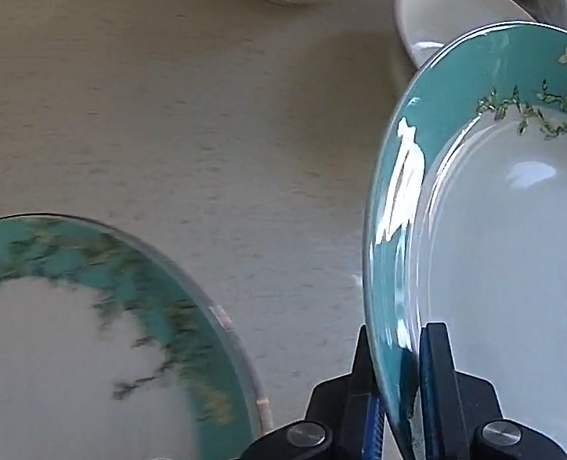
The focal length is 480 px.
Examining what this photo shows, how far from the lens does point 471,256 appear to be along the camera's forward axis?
5.83 inches

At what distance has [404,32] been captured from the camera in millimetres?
270

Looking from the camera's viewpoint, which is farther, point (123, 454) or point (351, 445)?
point (123, 454)

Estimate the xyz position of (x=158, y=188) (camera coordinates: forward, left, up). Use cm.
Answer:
(23.6, 6.3, 2.0)

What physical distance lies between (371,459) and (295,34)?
275mm

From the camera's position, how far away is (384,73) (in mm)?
306

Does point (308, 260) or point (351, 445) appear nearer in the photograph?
point (351, 445)

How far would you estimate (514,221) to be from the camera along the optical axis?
0.513 ft

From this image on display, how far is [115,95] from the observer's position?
24.6cm

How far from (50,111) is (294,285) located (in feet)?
0.525

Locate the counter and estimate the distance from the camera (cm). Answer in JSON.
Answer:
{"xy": [121, 91], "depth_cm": 24.8}

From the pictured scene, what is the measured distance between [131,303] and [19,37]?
0.172 m

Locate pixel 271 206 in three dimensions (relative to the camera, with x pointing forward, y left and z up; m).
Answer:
(0.250, 0.006, 0.012)

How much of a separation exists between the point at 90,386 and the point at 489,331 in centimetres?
16.7

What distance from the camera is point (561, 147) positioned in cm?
16.7

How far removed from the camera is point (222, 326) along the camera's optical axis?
21.6 cm

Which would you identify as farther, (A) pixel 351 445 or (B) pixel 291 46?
(B) pixel 291 46

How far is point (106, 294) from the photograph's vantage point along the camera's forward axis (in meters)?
0.211
